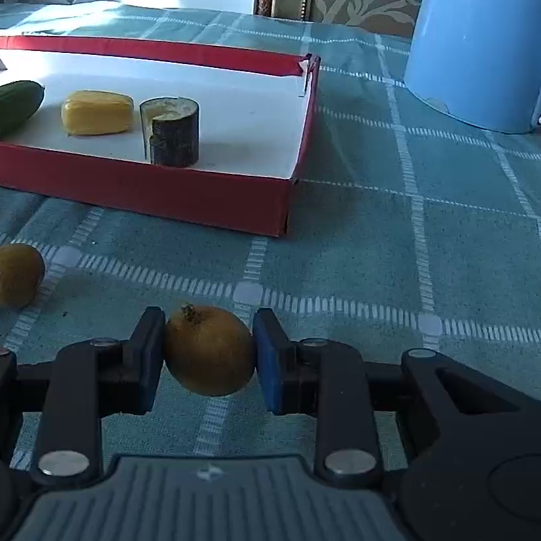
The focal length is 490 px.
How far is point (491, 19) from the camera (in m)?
0.349
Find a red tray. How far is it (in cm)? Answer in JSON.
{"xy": [81, 180], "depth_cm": 25.7}
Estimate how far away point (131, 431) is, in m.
0.163
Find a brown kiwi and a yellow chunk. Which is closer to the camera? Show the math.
Brown kiwi: at (210, 350), depth ≈ 12.6 cm
Yellow chunk: at (95, 111), depth ≈ 31.6 cm
Depths: 12.6 < 31.6
Closer to the camera: brown kiwi
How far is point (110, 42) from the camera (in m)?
0.408
